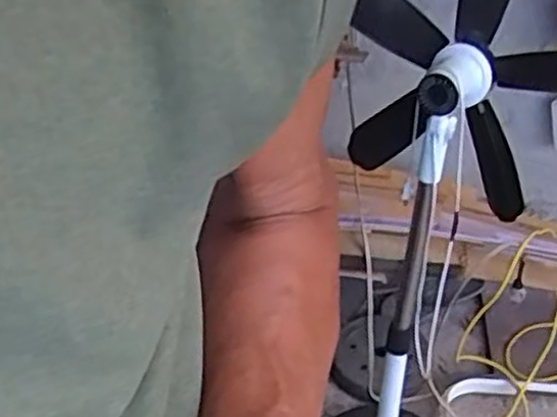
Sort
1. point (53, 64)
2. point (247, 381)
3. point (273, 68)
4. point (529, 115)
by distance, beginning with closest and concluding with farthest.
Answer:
point (53, 64) → point (273, 68) → point (247, 381) → point (529, 115)

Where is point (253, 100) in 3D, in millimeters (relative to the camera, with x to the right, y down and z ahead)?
(-7, -33, 242)

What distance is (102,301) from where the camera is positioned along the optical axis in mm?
245

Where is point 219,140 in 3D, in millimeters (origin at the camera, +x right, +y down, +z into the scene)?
(-18, -21, 250)

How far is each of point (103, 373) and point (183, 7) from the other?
121 millimetres

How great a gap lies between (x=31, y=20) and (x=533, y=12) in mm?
1376

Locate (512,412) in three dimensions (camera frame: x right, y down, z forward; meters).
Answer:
(0.481, 0.420, 1.492)

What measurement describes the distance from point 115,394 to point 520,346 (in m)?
1.510

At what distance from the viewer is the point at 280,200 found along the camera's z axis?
0.371 meters

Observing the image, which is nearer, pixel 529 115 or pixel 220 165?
pixel 220 165

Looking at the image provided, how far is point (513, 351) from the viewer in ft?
5.363

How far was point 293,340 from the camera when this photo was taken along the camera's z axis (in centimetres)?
33.7

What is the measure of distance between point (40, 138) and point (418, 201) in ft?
2.883

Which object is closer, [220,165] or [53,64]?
[53,64]

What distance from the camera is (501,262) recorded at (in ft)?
4.284

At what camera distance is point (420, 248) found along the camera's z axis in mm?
1113

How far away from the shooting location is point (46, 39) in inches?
8.15

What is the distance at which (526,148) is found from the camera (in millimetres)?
1569

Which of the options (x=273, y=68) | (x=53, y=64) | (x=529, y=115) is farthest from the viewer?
(x=529, y=115)

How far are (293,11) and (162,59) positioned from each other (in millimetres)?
42

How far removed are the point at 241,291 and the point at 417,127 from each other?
698 millimetres

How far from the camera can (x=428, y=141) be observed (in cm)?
98.6

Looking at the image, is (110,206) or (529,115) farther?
(529,115)
